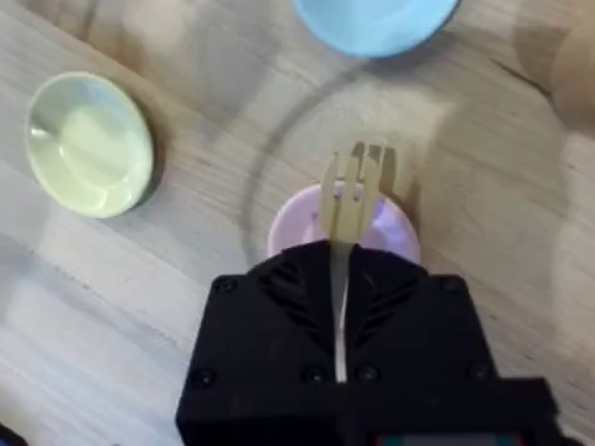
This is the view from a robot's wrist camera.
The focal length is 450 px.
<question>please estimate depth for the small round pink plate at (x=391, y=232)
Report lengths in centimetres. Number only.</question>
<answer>22</answer>
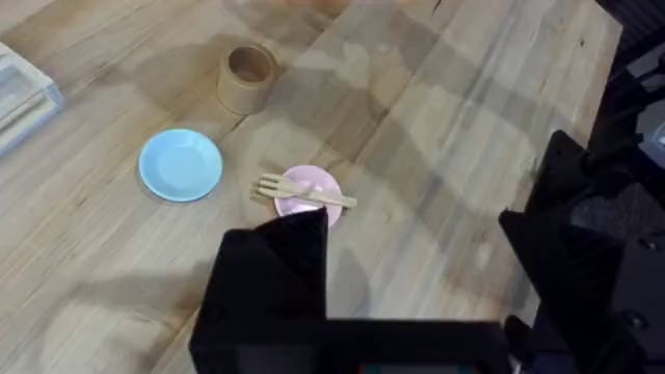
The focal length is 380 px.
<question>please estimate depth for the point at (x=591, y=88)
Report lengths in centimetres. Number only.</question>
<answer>69</answer>
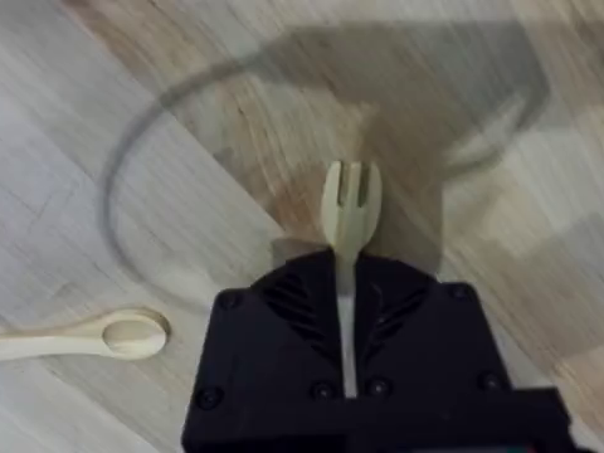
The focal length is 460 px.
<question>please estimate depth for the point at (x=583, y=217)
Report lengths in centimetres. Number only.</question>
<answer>19</answer>
